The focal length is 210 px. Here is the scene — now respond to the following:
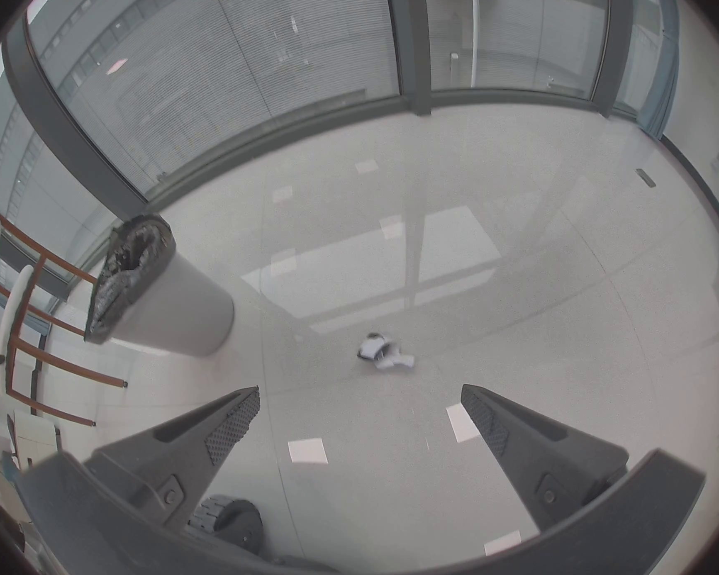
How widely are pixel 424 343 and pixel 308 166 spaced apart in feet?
2.06

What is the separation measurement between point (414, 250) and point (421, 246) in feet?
0.06

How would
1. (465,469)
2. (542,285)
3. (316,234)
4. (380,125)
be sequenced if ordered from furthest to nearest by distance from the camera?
(380,125), (316,234), (542,285), (465,469)

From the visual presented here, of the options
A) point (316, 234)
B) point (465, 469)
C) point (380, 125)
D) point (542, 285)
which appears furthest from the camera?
point (380, 125)

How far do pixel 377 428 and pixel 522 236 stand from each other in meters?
0.47

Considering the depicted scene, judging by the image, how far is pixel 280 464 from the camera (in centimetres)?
29.2

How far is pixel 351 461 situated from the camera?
0.921 feet

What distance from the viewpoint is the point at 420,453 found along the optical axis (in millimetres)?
268

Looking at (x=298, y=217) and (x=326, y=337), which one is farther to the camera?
(x=298, y=217)

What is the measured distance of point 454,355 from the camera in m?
0.32

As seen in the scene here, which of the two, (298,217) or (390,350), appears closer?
(390,350)

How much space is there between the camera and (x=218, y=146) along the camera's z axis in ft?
2.45

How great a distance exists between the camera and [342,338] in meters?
0.37

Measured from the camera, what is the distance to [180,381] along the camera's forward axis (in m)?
0.39

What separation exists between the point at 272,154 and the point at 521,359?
1.00m

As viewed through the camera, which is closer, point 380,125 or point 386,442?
point 386,442

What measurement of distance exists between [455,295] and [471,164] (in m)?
0.40

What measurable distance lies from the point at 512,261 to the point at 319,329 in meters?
0.39

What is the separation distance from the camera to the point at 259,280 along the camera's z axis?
1.527ft

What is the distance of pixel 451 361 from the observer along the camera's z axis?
1.046ft

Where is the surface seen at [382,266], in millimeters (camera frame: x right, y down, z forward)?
(46, -40, 418)

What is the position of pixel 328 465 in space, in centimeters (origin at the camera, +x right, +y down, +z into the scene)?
(-4.9, 28.5, 28.2)

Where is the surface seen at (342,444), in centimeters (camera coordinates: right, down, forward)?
(-2.7, 24.8, 29.5)
